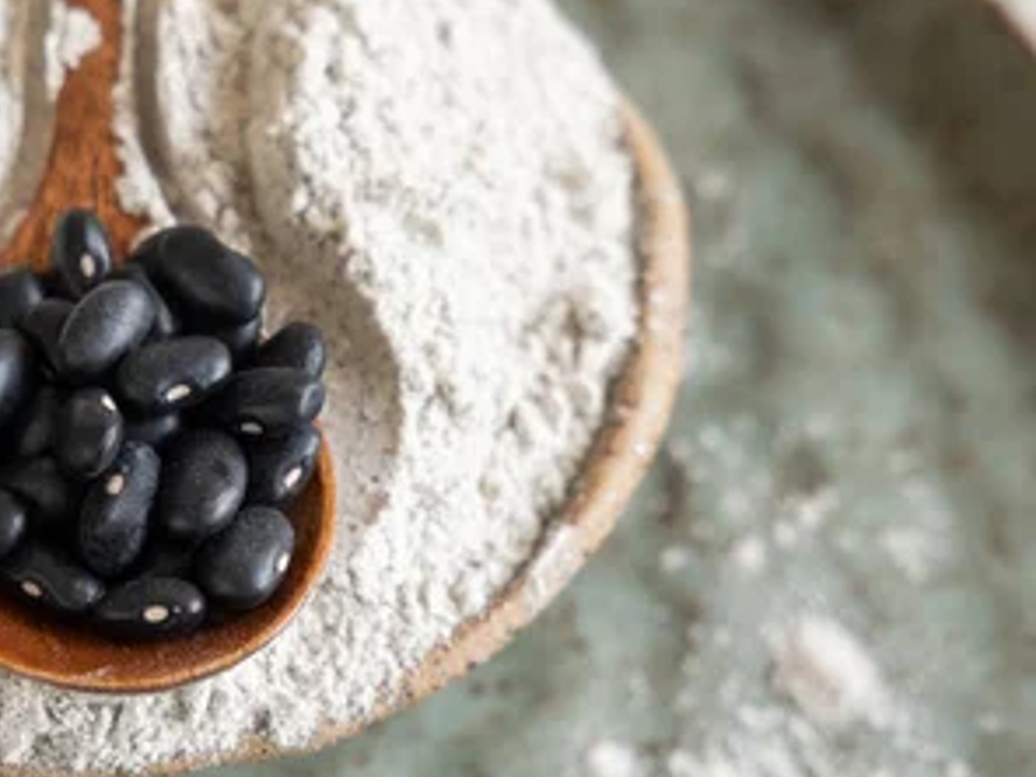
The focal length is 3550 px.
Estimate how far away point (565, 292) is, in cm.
36.6
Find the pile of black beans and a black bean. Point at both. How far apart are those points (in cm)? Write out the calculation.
Pile of black beans: at (117, 432), depth ≈ 33.5 cm
Black bean: at (120, 512), depth ≈ 33.3 cm
Gap in the image plane ≈ 0.8 cm
Depth gap = 33.5 - 33.3 = 0.2 cm
Total distance = sqrt(gap in the image plane^2 + depth gap^2) = sqrt(0.8^2 + 0.2^2) = 0.8 cm
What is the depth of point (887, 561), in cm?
40.1
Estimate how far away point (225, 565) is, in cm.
33.5
